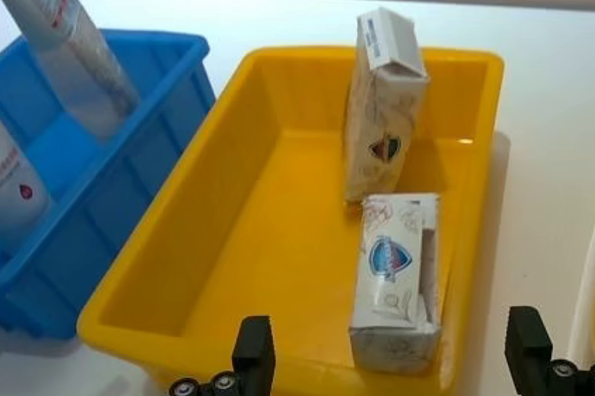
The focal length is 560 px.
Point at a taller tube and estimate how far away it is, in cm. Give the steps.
Position in the image: (51, 30)
Edge pixels: (28, 43), (83, 7)
Span in pixels = √((83 - 28)² + (43 - 7)²) = 66 px
Actual span ≈ 4.3 cm
Depth = focal length × actual span / span in pixels = 560 × 4.3 / 66 = 36.5 cm
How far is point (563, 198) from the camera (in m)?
0.367
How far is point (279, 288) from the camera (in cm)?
34.5
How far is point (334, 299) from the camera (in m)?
0.334
